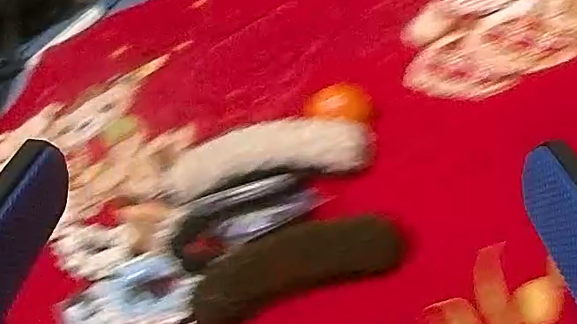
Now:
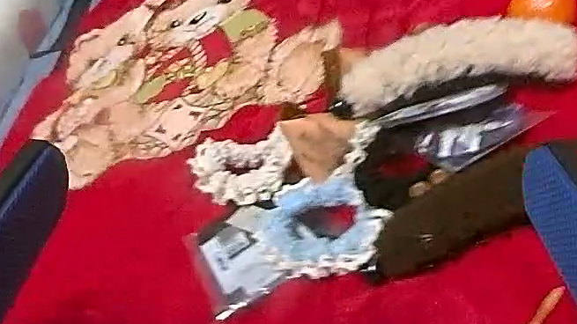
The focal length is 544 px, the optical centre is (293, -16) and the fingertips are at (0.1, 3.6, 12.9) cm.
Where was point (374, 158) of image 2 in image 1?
[187, 235]
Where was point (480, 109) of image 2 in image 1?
[278, 195]
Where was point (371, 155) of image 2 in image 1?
[184, 233]
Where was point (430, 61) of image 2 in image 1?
[231, 157]
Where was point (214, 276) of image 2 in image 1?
out of view
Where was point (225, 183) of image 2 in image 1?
[84, 260]
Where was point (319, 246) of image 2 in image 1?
[146, 307]
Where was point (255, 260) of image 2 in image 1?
[102, 319]
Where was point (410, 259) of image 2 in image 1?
[214, 317]
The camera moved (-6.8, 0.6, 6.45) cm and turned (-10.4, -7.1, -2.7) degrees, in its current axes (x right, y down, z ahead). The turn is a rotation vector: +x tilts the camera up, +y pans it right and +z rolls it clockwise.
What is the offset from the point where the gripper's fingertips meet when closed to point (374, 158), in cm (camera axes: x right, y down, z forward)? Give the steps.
Same point in image 1: (187, 235)
Lens distortion: too large to triangulate
Depth by eye ≈ 23.5 cm
Right of the camera ≈ 3.7 cm
Down from the camera ≈ 7.8 cm
Offset = (right, down, depth) − fingertips = (3.7, 7.8, 23.5) − (0.1, 3.6, 12.9) = (3.6, 4.2, 10.6) cm
Would closing now pinch that exact spot? no
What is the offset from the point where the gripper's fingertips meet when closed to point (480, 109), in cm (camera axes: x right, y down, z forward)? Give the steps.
Same point in image 1: (278, 195)
Lens distortion: too large to triangulate
Depth by eye ≈ 24.3 cm
Right of the camera ≈ 8.9 cm
Down from the camera ≈ 5.9 cm
Offset = (right, down, depth) − fingertips = (8.9, 5.9, 24.3) − (0.1, 3.6, 12.9) = (8.8, 2.3, 11.4) cm
Would closing now pinch that exact spot? no
